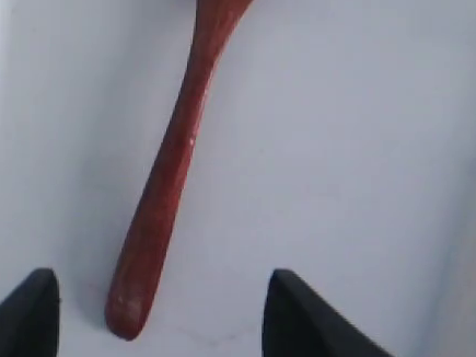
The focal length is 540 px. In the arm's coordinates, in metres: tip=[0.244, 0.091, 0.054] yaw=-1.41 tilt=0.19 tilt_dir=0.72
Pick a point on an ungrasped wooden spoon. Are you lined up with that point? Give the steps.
Ungrasped wooden spoon: at (181, 149)
Going straight down, the gripper lands at: (183, 224)
Error right in the picture ≈ -0.001 m
Error up in the picture ≈ 0.027 m
Picture right, in the arm's axes = (cos(yaw), sin(yaw)) = (cos(-1.41), sin(-1.41)) = (0.160, -0.987)
Picture up, in the arm's axes = (-sin(yaw), cos(yaw)) = (0.987, 0.160)
Move = error right × picture right + error up × picture up = -0.001 × (0.160, -0.987) + 0.027 × (0.987, 0.160) = (0.026, 0.005) m
Target = tip + move = (0.244, 0.091) + (0.026, 0.005) = (0.270, 0.096) m
Distance to move = √(0.026² + 0.005²) = 0.026 m
Lined up (within 0.02 m)? 0.026 ≥ 0.02, so no
